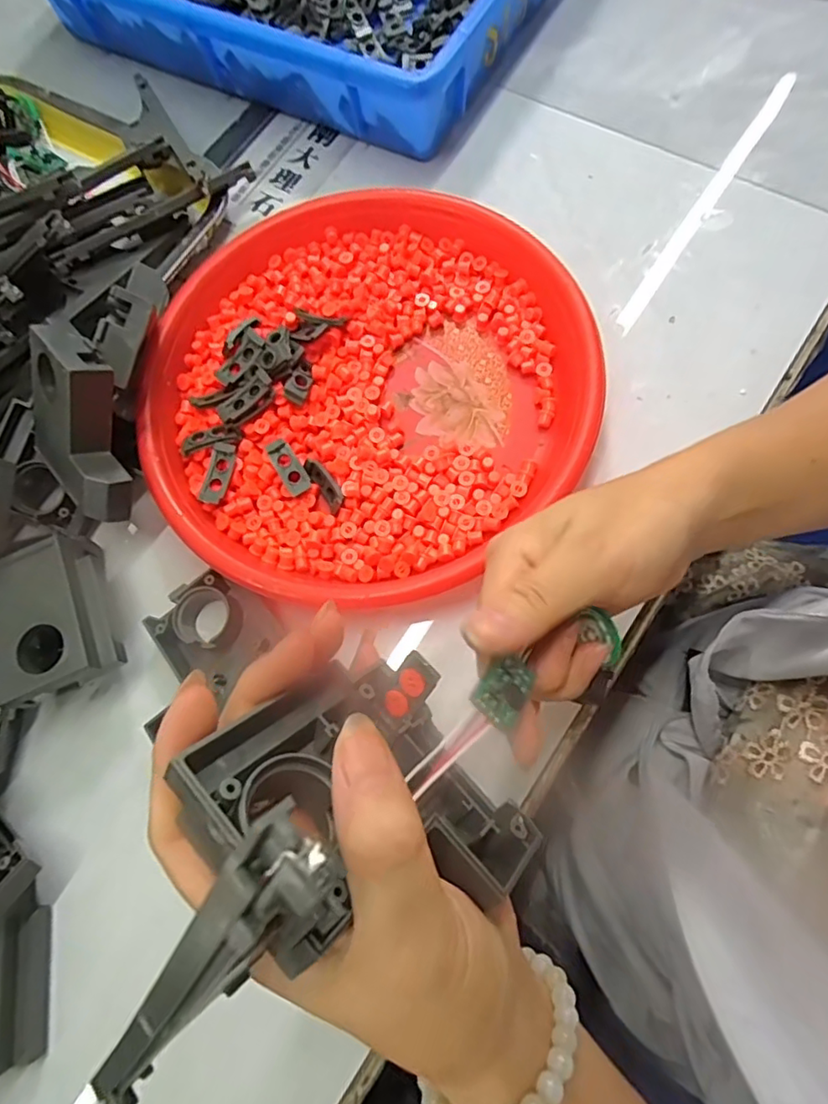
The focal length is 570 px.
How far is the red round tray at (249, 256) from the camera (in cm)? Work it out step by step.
Opposite edges: (140, 393), (607, 393)
Real size ≈ 26.8 cm
Size in pixels = 607 - 140 = 467 px
Depth = focal length * real size / size in pixels = 570 * 26.8 / 467 = 32.7 cm
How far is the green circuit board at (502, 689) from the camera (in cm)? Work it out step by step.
Opposite edges: (522, 656), (487, 721)
Real size ≈ 2.4 cm
Size in pixels = sqrt((522 - 487)^2 + (721 - 656)^2) = 74 px
Depth = focal length * real size / size in pixels = 570 * 2.4 / 74 = 18.5 cm
